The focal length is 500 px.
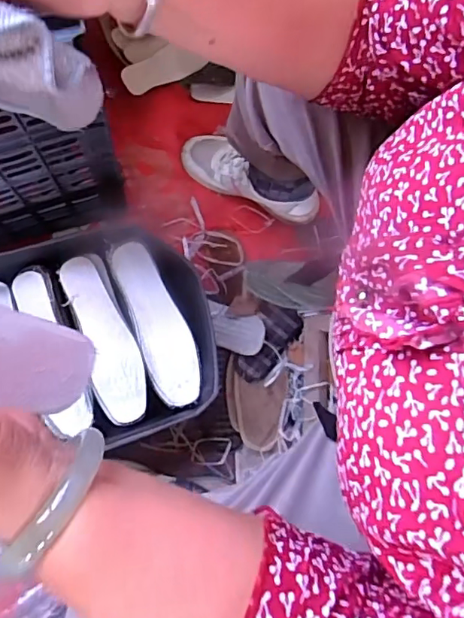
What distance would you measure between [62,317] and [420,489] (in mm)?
527

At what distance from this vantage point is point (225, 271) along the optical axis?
2.673 ft

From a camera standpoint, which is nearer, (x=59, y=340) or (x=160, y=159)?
(x=59, y=340)

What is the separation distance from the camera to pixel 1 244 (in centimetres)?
77.8

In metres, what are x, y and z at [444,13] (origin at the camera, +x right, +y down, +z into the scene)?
(0.117, -0.164, 0.271)

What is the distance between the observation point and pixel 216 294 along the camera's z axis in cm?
80.9

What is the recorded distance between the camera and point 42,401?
0.301 m

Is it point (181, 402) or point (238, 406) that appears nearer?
point (181, 402)

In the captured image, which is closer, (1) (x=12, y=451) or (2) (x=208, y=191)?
(1) (x=12, y=451)

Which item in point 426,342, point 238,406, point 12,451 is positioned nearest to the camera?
point 12,451

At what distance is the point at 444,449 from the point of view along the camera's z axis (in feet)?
0.849

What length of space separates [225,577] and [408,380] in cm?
13.2

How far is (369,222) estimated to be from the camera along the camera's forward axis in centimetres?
34.0

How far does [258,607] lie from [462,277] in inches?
7.20

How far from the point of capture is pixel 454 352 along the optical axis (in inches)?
10.72

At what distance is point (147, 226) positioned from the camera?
81.6 centimetres

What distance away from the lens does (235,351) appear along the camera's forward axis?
0.784m

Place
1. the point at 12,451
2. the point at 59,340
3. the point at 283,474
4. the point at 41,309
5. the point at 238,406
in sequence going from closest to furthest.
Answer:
1. the point at 12,451
2. the point at 59,340
3. the point at 283,474
4. the point at 41,309
5. the point at 238,406

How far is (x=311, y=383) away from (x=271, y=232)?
238mm

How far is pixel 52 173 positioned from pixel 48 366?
0.374 metres

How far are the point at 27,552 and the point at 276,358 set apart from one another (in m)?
0.576

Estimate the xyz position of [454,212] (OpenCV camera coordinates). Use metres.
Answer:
(0.113, -0.053, 0.275)

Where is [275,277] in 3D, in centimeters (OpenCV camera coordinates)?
(6.2, -5.3, 78.1)
